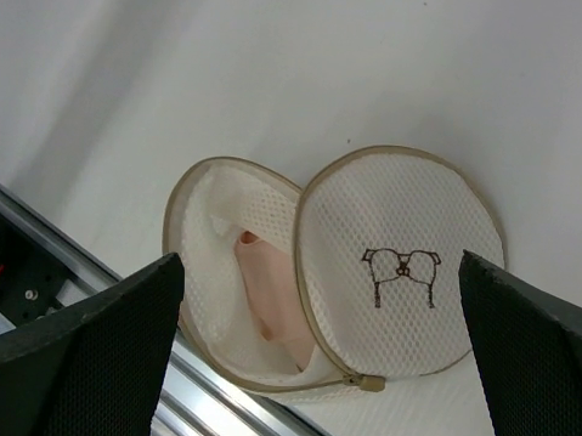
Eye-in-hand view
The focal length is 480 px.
the point at (485, 95) depth (from camera):
36.2 centimetres
the laundry bag located at (399, 267) depth (from camera):
31.3 centimetres
the point at (43, 313) depth (from camera):
46.5 centimetres
the point at (44, 143) depth (from camera):
51.2 centimetres
the point at (391, 267) depth (from camera):
31.2 centimetres
the point at (417, 143) depth (from camera):
37.5 centimetres
distance from the laundry bag located at (399, 267) to the point at (417, 143):
11.6 centimetres
